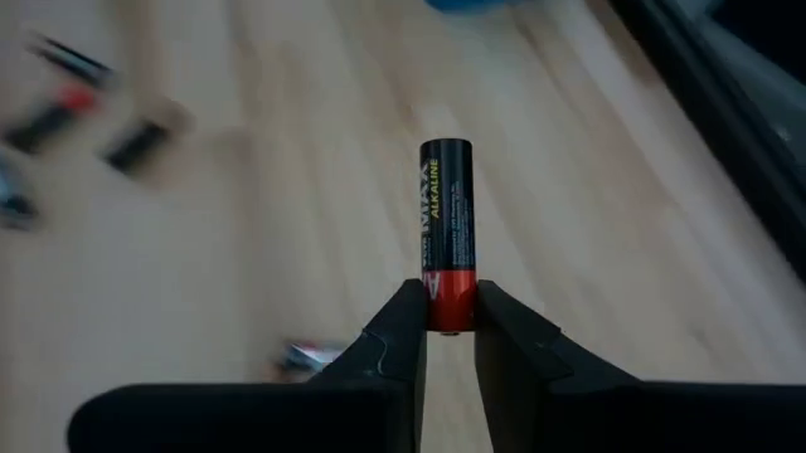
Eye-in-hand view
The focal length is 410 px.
Looking at the copper-banded battery, how wide is it, in mm? Number only. 13
Length of the copper-banded battery (longest side), in mm? Number only. 48
